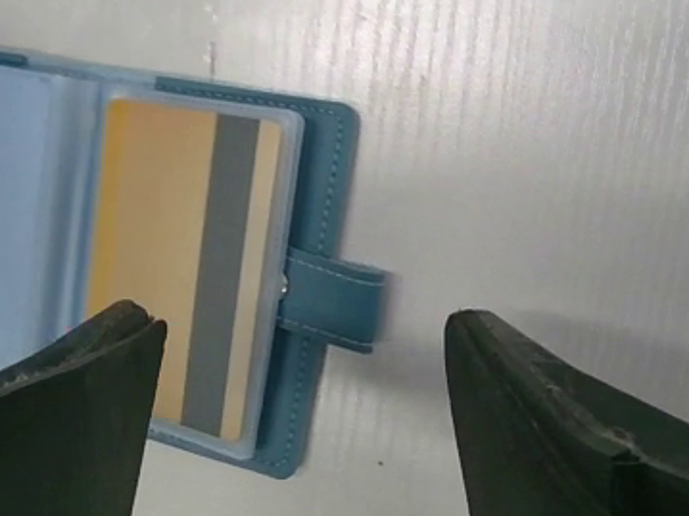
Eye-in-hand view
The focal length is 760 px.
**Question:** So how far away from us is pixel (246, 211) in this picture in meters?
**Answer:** 0.198m

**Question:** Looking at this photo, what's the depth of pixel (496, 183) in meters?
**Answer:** 0.188m

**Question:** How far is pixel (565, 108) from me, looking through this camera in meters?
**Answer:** 0.182m

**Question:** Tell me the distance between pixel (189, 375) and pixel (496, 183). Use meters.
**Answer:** 0.098m

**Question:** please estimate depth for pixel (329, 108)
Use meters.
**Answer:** 0.196m

